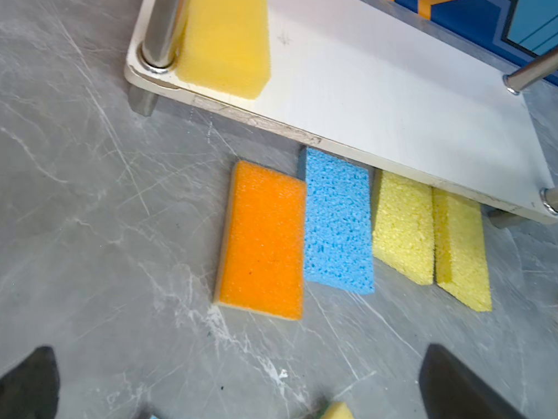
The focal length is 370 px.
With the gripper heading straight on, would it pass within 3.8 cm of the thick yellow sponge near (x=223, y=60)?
yes
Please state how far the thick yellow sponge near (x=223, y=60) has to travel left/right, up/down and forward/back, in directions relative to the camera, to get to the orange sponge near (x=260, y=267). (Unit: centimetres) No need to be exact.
3 to the right, then 15 down, then 2 forward
